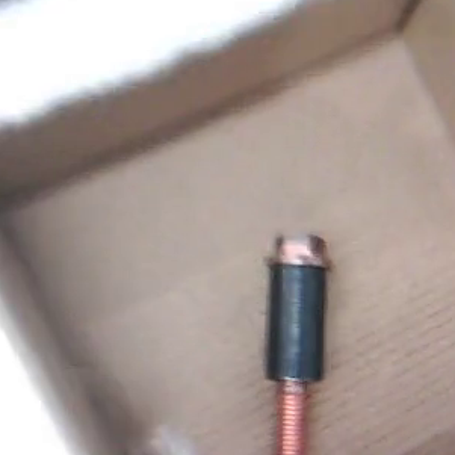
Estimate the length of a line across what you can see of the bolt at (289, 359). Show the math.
Physical size ~ 2.0 cm
Edges: (266, 359), (322, 361)
Size in the image = sqrt((322 - 266)**2 + (361 - 359)**2) = 56 px
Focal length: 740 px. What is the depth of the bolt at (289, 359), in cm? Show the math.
Distance = focal length * physical size / size in the image = 740 * 2.0 / 56 = 26.4 cm
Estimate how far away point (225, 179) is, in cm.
27.9
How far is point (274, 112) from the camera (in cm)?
28.5
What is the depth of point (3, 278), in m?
0.27
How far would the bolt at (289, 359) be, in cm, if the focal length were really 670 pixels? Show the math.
Distance = focal length * physical size / size in the image = 670 * 2.0 / 56 = 23.9 cm
